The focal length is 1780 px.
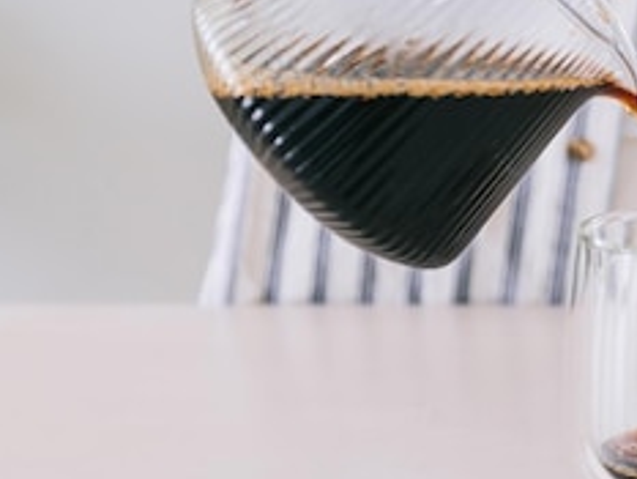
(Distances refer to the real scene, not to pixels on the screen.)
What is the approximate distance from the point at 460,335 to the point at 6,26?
4.76ft

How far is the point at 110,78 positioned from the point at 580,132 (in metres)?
1.31

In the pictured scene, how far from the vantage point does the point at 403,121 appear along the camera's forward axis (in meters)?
0.64

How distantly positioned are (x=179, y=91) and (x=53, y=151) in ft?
0.60

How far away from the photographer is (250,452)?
2.58 feet

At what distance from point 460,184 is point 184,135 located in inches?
68.3

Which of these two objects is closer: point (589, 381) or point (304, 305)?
point (589, 381)

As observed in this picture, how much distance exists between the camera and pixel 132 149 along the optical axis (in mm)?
2388

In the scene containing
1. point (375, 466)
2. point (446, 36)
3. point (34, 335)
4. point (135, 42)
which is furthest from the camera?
point (135, 42)

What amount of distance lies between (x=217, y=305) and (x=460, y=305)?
156 mm

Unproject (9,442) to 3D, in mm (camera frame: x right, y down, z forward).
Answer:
(-139, 91, 822)

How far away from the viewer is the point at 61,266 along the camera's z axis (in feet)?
8.01

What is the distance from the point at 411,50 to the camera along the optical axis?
63cm

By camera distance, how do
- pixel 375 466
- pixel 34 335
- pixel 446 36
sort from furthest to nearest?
1. pixel 34 335
2. pixel 375 466
3. pixel 446 36

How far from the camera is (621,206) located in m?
1.17

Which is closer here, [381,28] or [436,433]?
[381,28]

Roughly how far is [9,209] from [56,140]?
4.4 inches

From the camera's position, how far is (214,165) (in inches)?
94.3

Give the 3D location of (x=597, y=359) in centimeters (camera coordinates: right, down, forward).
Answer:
(10, 5, 66)

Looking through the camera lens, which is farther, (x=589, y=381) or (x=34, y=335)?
(x=34, y=335)

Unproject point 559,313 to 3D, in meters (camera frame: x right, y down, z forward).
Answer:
(0.15, 0.04, 1.07)

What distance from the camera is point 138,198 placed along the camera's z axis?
2.40 meters

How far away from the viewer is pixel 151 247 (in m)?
2.43
